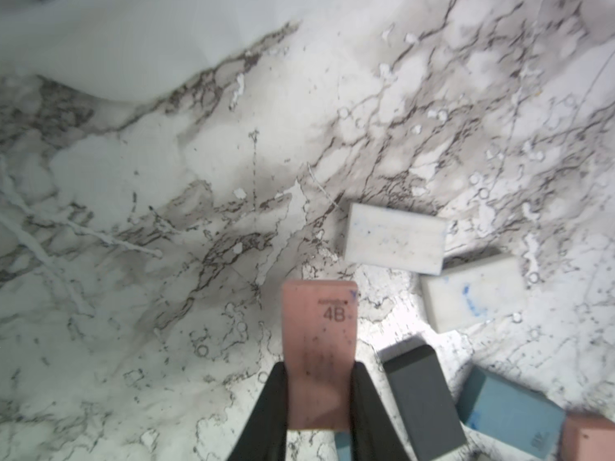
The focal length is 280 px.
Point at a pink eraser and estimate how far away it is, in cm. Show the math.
Position in the image: (318, 302)
Edge pixels: (320, 280), (320, 428)
Size in pixels = 428 - 280 = 148 px
True size ~ 4.2 cm
Depth = focal length * true size / size in pixels = 280 * 4.2 / 148 = 7.9 cm
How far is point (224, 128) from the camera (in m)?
0.120
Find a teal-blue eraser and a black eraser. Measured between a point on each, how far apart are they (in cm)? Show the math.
Teal-blue eraser: pixel (505, 410), depth ~ 12.7 cm
Black eraser: pixel (420, 390), depth ~ 12.5 cm
Gap across the image ~ 4.1 cm
Depth gap = 12.7 - 12.5 = 0.2 cm
Distance = sqrt(gap across the image**2 + depth gap**2) = sqrt(4.1**2 + 0.2**2) = 4.1 cm
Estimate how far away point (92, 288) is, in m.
0.120
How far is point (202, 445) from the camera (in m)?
0.126
